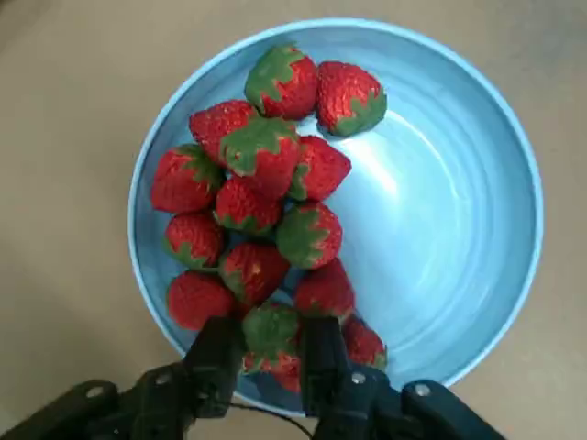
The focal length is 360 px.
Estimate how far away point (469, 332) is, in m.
0.187
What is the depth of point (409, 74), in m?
0.165
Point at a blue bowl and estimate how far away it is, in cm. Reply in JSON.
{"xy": [437, 205], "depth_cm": 18.7}
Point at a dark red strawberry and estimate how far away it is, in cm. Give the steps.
Pixel: (323, 167)
Endpoints: (315, 200), (327, 144)
Span in pixels = √((327 − 315)² + (200 − 144)²) = 57 px
Physical span ≈ 2.6 cm
Distance from the camera = focal length × physical span / span in pixels = 360 × 2.6 / 57 = 16.4 cm
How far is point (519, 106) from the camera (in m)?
0.178
